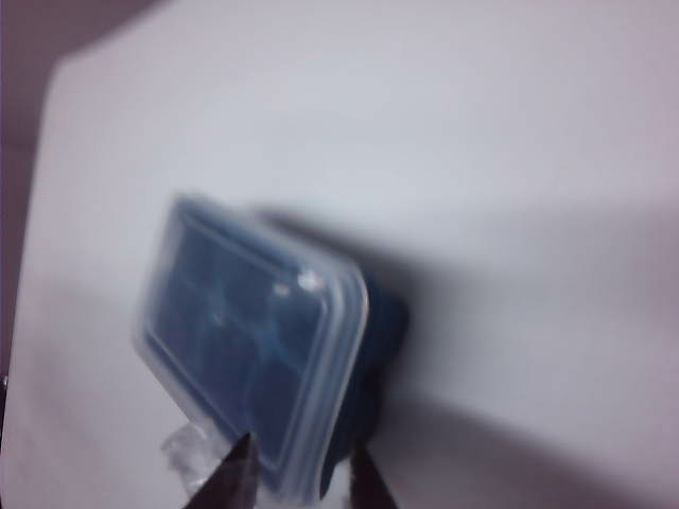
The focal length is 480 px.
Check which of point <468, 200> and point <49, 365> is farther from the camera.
point <49, 365>
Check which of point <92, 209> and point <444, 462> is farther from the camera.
point <92, 209>
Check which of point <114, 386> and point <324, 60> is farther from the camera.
point <114, 386>
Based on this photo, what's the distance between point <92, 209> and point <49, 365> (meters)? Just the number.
0.144
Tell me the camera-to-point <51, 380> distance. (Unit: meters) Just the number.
0.409
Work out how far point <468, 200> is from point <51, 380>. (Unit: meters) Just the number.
0.408
